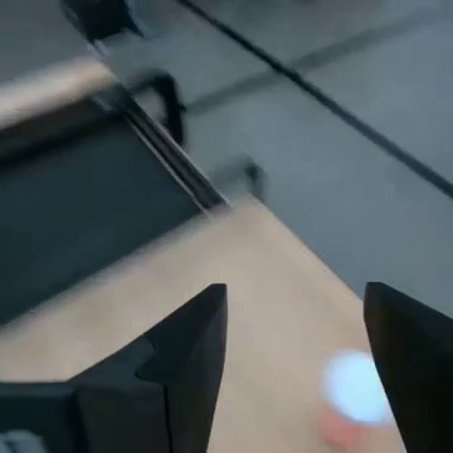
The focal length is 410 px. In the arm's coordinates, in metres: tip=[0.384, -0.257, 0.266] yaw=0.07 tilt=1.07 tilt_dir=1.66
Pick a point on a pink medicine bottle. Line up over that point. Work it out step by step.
Pink medicine bottle: at (354, 390)
Going straight down, the gripper lands at: (285, 428)
Error right in the picture ~ 0.025 m
Error up in the picture ~ -0.003 m
Picture right, in the arm's axes = (cos(yaw), sin(yaw)) = (cos(0.07), sin(0.07)) = (0.998, 0.070)
Picture up, in the arm's axes = (-sin(yaw), cos(yaw)) = (-0.070, 0.998)
Move = error right * picture right + error up * picture up = 0.025 * (0.998, 0.070) + (-0.003) * (-0.070, 0.998) = (0.025, -0.001) m
Goal = tip + move = (0.384, -0.257) + (0.025, -0.001) = (0.409, -0.258) m
Length of the move = sqrt(0.025**2 + (-0.001)**2) = 0.025 m
Lined up already (within 0.02 m)? 0.025 >= 0.02, so no
